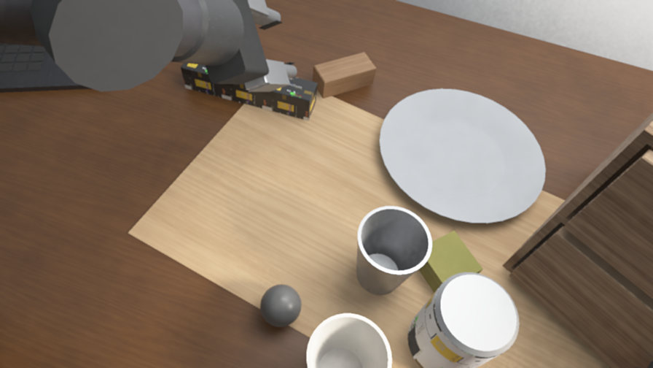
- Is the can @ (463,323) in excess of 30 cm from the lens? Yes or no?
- yes
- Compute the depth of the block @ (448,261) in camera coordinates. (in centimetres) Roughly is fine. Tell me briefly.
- Maybe 49 cm.
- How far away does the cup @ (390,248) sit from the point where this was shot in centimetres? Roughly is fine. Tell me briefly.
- Around 51 cm.
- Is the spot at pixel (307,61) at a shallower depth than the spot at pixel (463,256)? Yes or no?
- no
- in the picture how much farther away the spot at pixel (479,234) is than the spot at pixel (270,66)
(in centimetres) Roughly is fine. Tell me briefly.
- Around 13 cm, I think.
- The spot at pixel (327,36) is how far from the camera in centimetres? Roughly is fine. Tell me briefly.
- 73 cm, roughly.
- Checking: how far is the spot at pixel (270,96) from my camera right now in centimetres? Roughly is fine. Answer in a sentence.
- I'd estimate 61 cm.
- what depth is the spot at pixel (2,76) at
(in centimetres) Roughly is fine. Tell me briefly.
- Around 61 cm.
